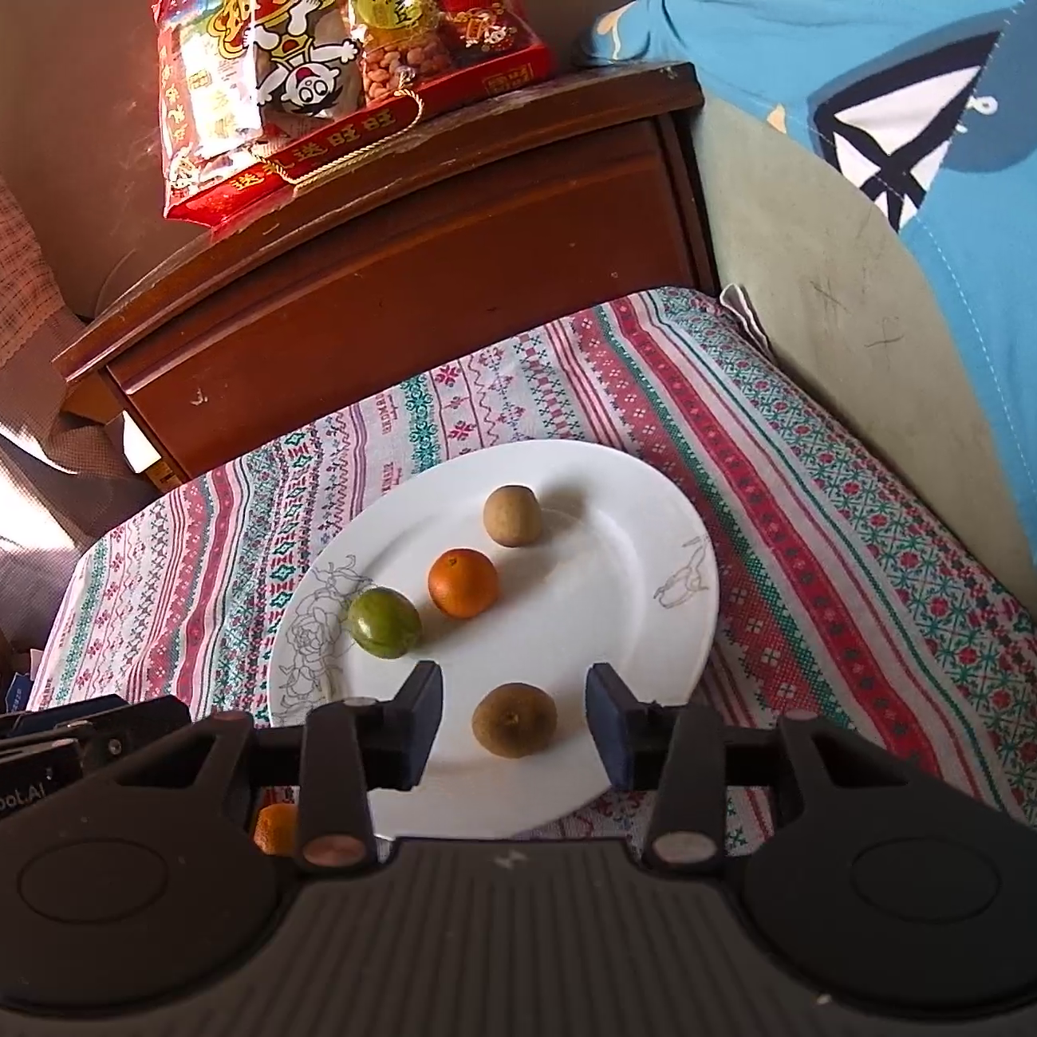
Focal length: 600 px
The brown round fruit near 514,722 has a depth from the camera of 7.4 inches.
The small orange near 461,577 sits 9.7 inches from the camera.
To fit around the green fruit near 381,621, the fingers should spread 1.2 inches.
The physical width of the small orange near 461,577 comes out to 1.2 inches.
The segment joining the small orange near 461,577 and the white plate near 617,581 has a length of 2.5 inches.
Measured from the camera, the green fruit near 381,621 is 9.3 inches away.
